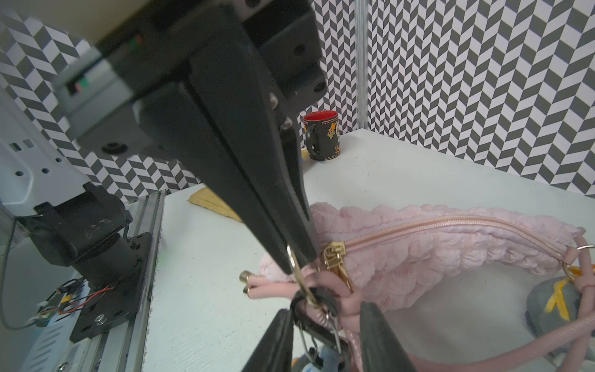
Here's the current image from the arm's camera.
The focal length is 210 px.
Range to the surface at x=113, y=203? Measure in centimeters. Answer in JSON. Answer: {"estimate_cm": 30.0}
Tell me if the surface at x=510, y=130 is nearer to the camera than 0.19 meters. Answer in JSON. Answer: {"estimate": false}
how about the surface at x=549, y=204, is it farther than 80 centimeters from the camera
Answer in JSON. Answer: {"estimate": false}
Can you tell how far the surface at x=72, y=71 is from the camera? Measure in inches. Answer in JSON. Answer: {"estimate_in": 2.3}
